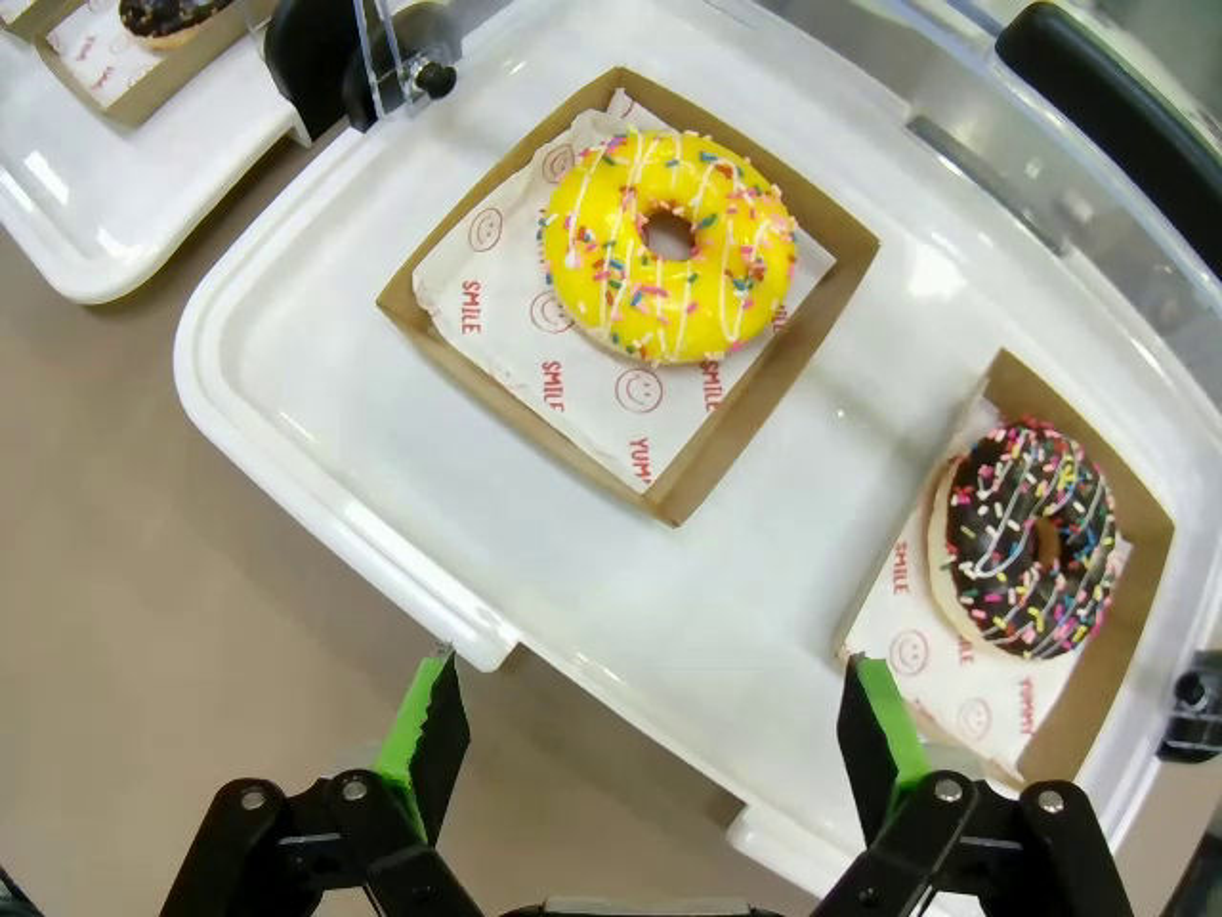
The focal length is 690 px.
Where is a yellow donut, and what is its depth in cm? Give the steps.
Position in the image: (663, 310)
Endpoints: (558, 186), (775, 307)
Size in pixels = √((775 - 558)² + (307 - 186)²) = 248 px
Physical size ≈ 9.0 cm
Depth = focal length × physical size / size in pixels = 690 × 9.0 / 248 = 25.0 cm
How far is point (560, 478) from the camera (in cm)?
24.9
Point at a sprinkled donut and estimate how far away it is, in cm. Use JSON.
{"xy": [1024, 564], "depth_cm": 22.1}
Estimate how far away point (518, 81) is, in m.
0.27
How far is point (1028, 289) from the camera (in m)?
0.29
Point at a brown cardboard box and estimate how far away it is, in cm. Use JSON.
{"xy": [222, 29], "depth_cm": 25.3}
